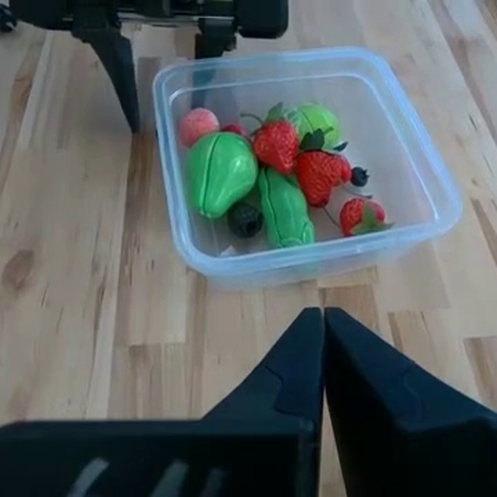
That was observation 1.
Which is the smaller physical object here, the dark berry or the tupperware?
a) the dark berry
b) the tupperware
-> a
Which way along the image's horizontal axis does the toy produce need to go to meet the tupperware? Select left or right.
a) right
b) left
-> a
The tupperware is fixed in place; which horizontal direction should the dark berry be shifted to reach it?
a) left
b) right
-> b
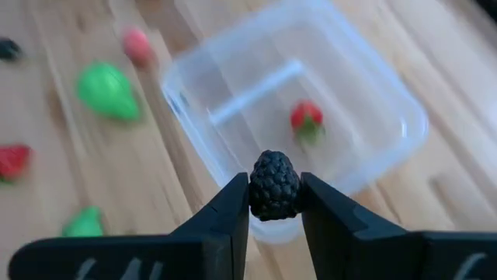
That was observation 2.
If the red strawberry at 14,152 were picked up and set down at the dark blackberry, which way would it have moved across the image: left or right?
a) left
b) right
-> b
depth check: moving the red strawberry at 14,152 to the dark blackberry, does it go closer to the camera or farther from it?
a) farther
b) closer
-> b
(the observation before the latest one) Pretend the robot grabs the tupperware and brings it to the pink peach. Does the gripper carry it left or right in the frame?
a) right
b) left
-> b
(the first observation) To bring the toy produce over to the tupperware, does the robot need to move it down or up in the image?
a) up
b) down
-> a
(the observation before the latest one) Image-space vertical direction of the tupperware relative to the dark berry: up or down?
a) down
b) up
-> b
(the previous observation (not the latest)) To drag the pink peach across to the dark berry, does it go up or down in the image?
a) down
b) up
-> a
